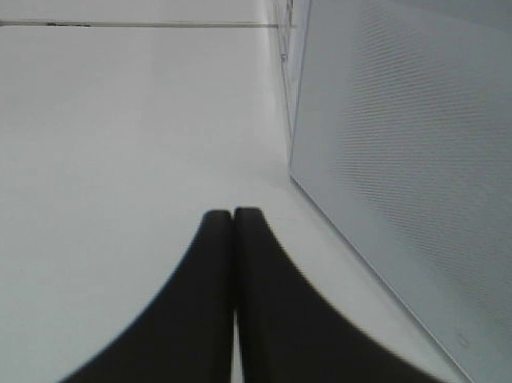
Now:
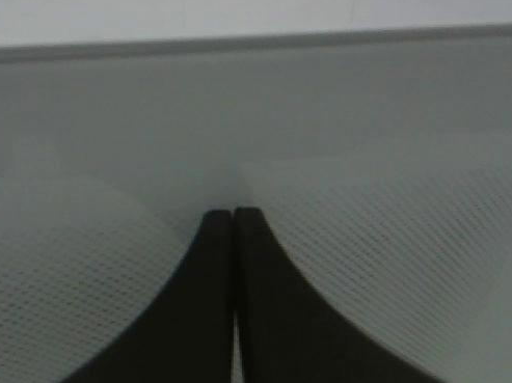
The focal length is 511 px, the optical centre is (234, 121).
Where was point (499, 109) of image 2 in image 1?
out of view
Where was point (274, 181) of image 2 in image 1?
out of view
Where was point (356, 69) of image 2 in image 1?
out of view
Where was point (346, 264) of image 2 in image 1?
out of view
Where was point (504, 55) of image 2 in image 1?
out of view
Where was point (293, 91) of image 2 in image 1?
out of view
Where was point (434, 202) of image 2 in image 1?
out of view
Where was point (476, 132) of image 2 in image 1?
out of view
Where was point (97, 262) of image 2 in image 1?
out of view
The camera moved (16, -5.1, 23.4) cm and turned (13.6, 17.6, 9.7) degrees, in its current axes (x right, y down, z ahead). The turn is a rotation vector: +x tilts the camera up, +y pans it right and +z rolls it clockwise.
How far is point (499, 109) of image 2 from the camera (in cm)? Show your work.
Match in image 1: out of view, so can't triangulate
Estimated depth ≈ 12.4 cm
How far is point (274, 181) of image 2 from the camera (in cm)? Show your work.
Match in image 1: out of view, so can't triangulate
Estimated depth ≈ 12.1 cm
